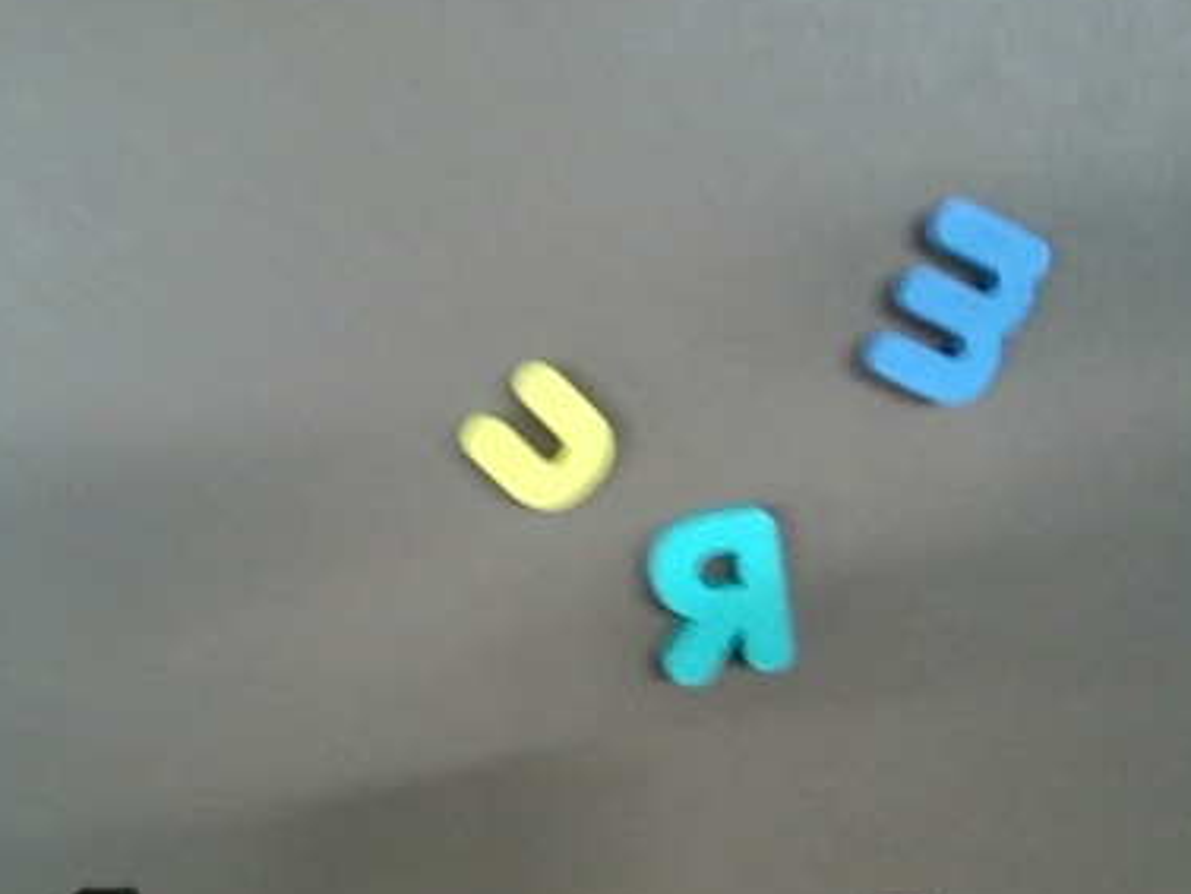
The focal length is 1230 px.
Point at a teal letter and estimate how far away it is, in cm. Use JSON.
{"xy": [731, 617], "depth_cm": 24.8}
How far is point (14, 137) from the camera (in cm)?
22.9
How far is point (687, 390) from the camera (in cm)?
24.6
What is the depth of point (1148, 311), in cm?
24.7
